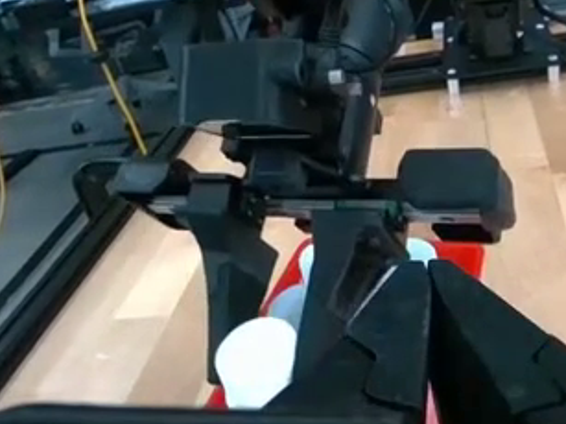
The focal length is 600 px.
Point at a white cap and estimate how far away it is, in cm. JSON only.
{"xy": [259, 347], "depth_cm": 25.9}
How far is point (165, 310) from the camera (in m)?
0.440
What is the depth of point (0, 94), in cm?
350.0
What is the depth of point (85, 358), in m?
0.412
